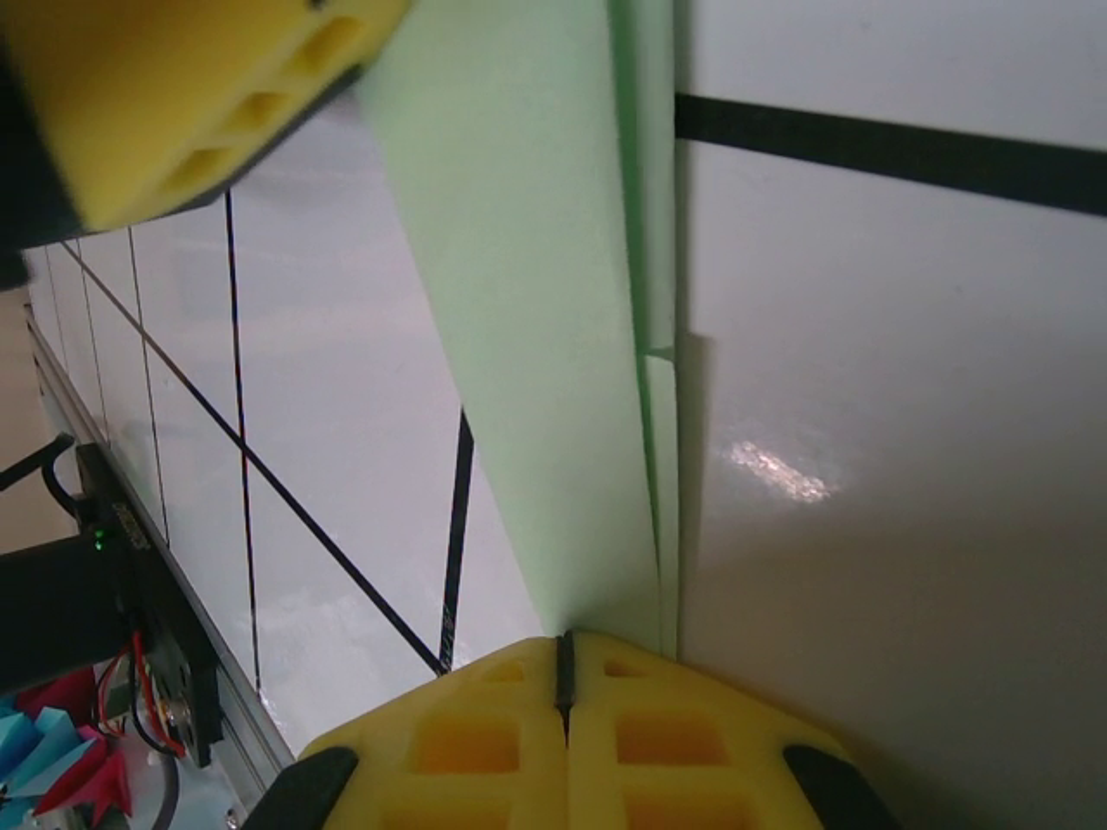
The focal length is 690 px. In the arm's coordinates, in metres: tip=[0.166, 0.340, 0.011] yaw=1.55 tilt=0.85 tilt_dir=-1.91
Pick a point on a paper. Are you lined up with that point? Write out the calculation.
Paper: at (490, 95)
Spot straight below the gripper: (589, 662)
Offset right in the picture ≈ -0.009 m
Offset up in the picture ≈ 0.075 m
Picture right, in the arm's axes = (cos(yaw), sin(yaw)) = (cos(1.55), sin(1.55)) = (0.021, 1.000)
Picture up, in the arm's axes = (-sin(yaw), cos(yaw)) = (-1.000, 0.021)
Move = offset right · picture right + offset up · picture up = -0.009 · (0.021, 1.000) + 0.075 · (-1.000, 0.021) = (-0.075, -0.007) m
New position = tip + move = (0.166, 0.340) + (-0.075, -0.007) = (0.091, 0.333) m
Distance to move = √((-0.075)² + (-0.007)²) = 0.075 m
Lined up (within 0.02 m)? 0.075 ≥ 0.02, so no
